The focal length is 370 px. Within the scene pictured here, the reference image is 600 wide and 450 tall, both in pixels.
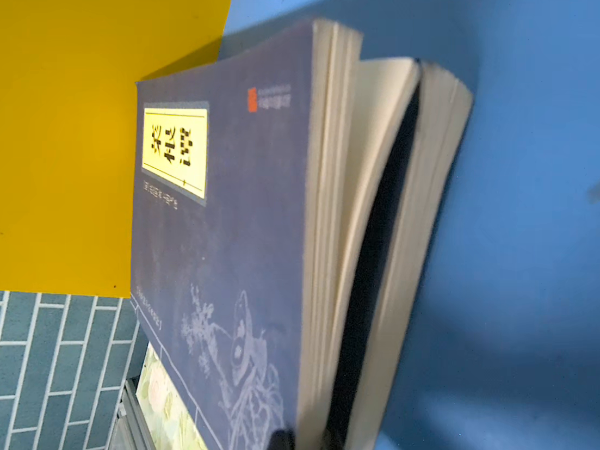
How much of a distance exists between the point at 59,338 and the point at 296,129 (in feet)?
2.295

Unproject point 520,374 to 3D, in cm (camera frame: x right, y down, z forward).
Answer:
(4.8, 3.0, 7.9)

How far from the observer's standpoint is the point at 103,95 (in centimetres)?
20.6

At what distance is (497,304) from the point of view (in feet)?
0.278

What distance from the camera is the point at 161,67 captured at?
220 millimetres

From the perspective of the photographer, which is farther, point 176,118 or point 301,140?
point 176,118

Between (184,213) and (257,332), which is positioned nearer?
(257,332)

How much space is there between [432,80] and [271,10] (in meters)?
0.139

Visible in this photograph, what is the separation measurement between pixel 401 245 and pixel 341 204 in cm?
2.1

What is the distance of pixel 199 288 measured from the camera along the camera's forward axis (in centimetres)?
13.9

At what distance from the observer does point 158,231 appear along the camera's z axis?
0.605ft

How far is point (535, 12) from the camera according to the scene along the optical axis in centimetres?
8.8

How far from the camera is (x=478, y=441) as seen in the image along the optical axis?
83 mm

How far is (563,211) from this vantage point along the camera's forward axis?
77 millimetres

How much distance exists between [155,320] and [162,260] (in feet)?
0.115

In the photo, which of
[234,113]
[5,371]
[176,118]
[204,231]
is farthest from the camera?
[5,371]

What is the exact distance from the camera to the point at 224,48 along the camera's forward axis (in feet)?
0.760

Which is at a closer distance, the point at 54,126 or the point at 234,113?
the point at 234,113

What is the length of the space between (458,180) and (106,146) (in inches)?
7.60

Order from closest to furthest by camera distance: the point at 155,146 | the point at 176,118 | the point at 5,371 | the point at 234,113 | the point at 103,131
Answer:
the point at 234,113 < the point at 176,118 < the point at 155,146 < the point at 103,131 < the point at 5,371

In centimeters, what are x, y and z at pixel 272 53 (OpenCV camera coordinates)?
(-0.7, -3.9, 9.0)

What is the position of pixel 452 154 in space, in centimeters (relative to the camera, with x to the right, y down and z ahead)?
(4.0, -1.7, 9.6)

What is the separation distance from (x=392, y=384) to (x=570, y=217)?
5.9 centimetres
